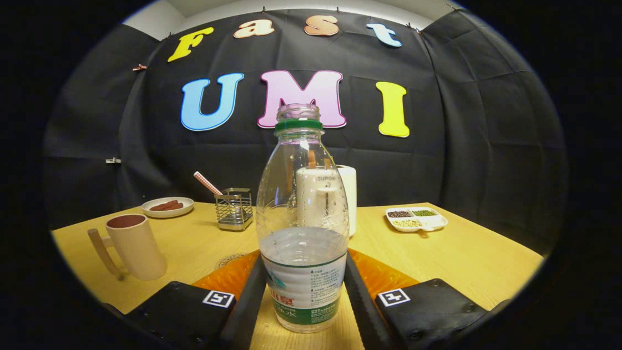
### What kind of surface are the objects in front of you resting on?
They are on a light, wood-coloured table in front of a black backdrop.

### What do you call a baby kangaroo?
A joey

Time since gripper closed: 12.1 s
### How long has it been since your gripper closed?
It has been 12.1 seconds since my gripper closed.

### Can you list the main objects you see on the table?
Bottle, mug, plate, wire basket, divided dish, white cylinder

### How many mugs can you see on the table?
I can see one mug.

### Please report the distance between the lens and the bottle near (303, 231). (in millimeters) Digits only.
103

